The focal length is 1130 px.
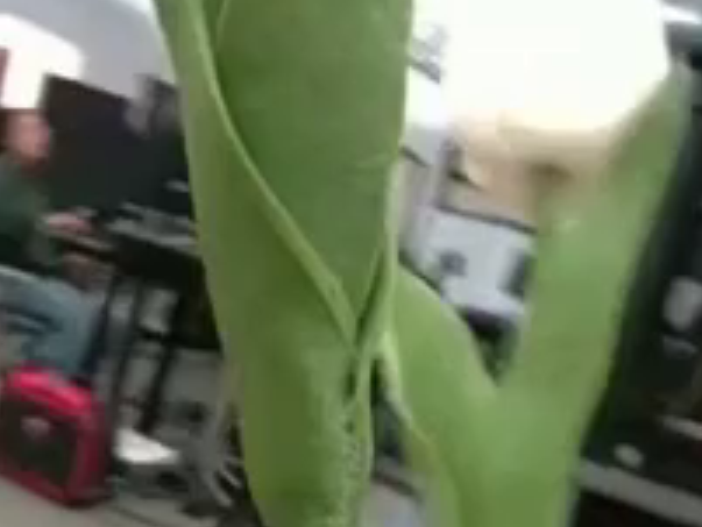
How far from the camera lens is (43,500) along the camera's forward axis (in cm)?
400.7

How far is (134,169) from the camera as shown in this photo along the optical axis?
459.1cm

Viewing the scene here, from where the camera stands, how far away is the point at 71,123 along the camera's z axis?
184.40 inches

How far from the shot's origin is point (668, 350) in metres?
1.063

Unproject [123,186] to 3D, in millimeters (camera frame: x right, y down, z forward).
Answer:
(-934, -309, 4607)

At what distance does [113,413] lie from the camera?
4.138m

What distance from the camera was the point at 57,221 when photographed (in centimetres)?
448.7

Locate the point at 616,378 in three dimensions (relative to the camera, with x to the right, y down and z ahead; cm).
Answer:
(24.0, 10.9, 108.0)

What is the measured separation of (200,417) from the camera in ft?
16.566

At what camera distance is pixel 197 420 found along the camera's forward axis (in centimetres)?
505.8

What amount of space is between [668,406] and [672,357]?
0.044 m

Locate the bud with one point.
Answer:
(557, 68)
